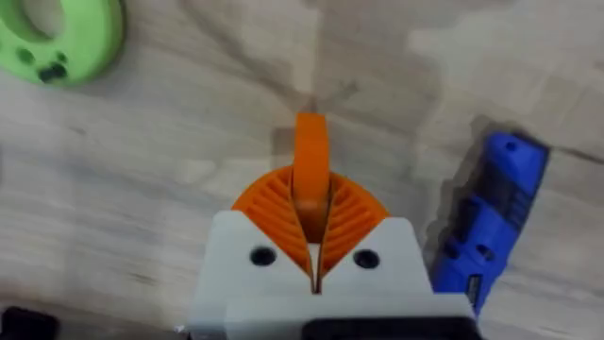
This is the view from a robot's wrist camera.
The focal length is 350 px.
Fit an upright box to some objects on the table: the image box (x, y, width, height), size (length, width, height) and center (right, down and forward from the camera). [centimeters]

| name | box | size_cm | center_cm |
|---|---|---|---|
| blue plastic tool | [431, 132, 117, 183] | [15.3, 4.7, 4.1] | [15.1, 4.2, 28.9] |

